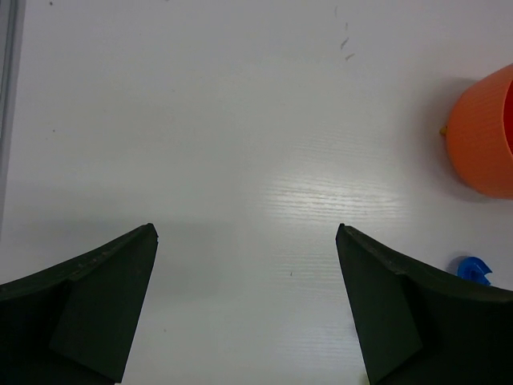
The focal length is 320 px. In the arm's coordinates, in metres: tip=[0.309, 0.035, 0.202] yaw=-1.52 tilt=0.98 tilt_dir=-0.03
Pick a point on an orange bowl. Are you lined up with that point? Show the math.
Orange bowl: at (479, 124)
Where the gripper would land if lowered vertically: (233, 229)
Error right in the picture ≈ 0.242 m
Error up in the picture ≈ 0.099 m
Picture right, in the arm's axes = (cos(yaw), sin(yaw)) = (cos(-1.52), sin(-1.52)) = (0.051, -0.999)
Picture up, in the arm's axes = (-sin(yaw), cos(yaw)) = (0.999, 0.051)
Move = error right · picture right + error up · picture up = 0.242 · (0.051, -0.999) + 0.099 · (0.999, 0.051) = (0.111, -0.237) m
Target = tip + move = (0.309, 0.035) + (0.111, -0.237) = (0.420, -0.202) m
Length of the move = √(0.111² + (-0.237)²) = 0.262 m
Lined up (within 0.02 m)? 0.262 ≥ 0.02, so no
